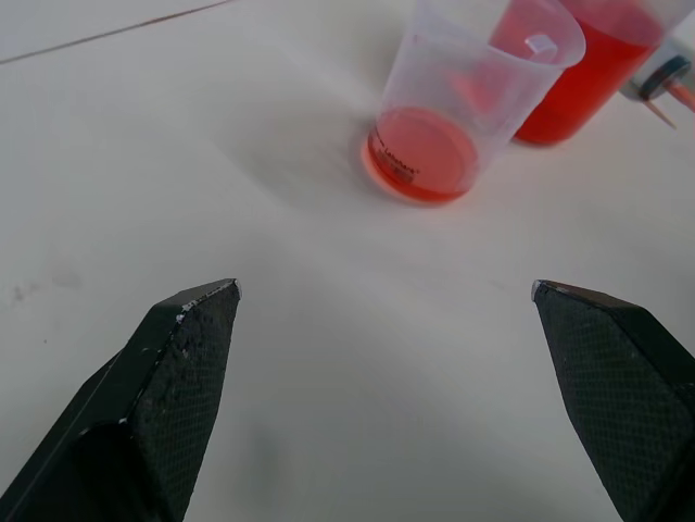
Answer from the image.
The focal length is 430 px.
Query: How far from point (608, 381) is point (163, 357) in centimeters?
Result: 7 centimeters
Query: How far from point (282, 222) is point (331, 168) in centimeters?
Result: 5 centimeters
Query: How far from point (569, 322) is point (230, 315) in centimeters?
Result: 7 centimeters
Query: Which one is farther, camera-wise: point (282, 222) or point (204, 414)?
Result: Point (282, 222)
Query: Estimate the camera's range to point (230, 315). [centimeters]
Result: 10 centimeters
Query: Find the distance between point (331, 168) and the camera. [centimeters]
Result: 22 centimeters
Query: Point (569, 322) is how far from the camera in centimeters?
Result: 8 centimeters
